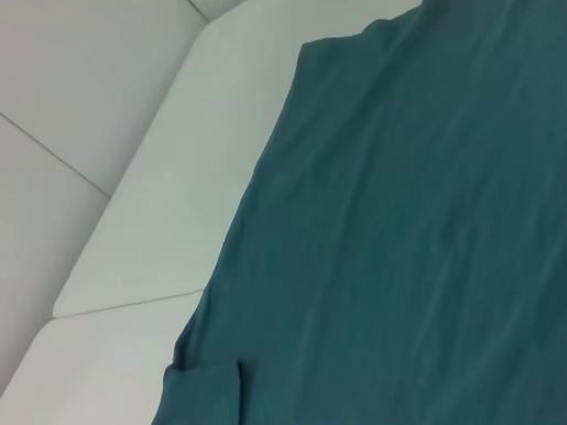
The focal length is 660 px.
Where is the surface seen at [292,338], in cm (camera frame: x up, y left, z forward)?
(-9.9, -0.7, 52.1)

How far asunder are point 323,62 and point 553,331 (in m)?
0.467

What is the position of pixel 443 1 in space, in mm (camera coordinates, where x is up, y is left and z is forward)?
(211, -160, 676)

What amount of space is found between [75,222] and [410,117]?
0.584 meters

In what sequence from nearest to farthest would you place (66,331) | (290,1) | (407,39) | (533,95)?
(533,95) → (407,39) → (66,331) → (290,1)

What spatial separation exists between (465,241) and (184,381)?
0.264m

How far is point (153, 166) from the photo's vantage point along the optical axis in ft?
3.191

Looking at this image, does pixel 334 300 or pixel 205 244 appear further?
pixel 205 244

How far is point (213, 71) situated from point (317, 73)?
31.7 cm

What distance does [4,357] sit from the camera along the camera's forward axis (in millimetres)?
884

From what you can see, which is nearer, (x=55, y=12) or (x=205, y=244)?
(x=205, y=244)

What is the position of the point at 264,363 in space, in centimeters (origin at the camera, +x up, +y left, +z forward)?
(-12.0, 1.5, 52.6)

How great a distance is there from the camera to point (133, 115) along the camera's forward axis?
3.563 feet

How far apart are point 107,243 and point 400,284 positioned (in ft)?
1.784

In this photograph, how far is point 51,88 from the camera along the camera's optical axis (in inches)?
38.59

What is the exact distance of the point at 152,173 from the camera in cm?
96.1

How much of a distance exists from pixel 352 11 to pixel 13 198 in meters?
0.516

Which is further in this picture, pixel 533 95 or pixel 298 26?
pixel 298 26

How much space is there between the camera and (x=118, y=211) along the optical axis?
96.1cm

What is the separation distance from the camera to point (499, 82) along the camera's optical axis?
542 mm

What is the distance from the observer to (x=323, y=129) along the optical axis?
2.250ft

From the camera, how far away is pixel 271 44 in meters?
0.932

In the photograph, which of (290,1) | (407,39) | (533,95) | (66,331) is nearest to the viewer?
(533,95)
